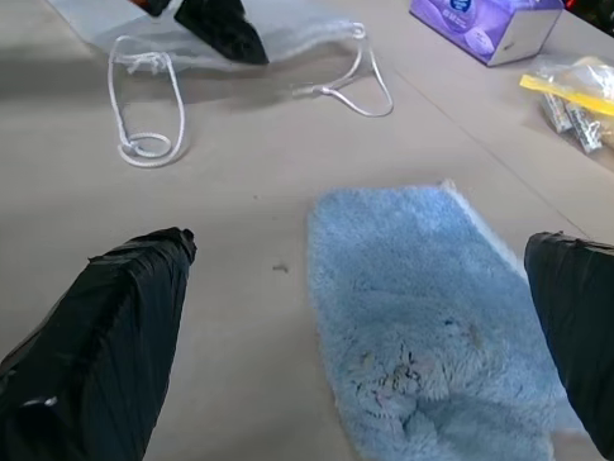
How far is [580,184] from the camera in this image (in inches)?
14.76

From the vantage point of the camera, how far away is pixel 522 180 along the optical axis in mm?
361

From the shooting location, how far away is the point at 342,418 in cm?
20.3

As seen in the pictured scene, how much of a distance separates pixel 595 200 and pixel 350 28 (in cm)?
24.4

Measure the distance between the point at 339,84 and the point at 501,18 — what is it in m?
0.180

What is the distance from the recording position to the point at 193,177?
11.45 inches

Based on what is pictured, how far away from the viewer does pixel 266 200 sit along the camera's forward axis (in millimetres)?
291

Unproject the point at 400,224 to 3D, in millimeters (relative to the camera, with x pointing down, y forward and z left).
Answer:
(-3, 273, -51)

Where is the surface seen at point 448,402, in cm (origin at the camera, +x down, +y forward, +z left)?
(6.7, 19.7, -5.6)

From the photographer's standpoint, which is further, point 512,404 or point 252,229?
point 252,229

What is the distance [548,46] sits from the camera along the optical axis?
543 mm

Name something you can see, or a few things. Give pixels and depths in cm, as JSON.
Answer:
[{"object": "towel", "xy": [427, 340], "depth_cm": 19.1}]

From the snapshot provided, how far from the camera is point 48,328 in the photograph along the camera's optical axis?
63mm

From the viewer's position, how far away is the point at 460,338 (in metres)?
0.195

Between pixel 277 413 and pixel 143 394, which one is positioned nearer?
pixel 143 394

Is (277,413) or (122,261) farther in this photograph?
(277,413)

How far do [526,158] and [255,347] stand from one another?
10.68 inches

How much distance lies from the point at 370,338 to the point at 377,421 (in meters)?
0.031
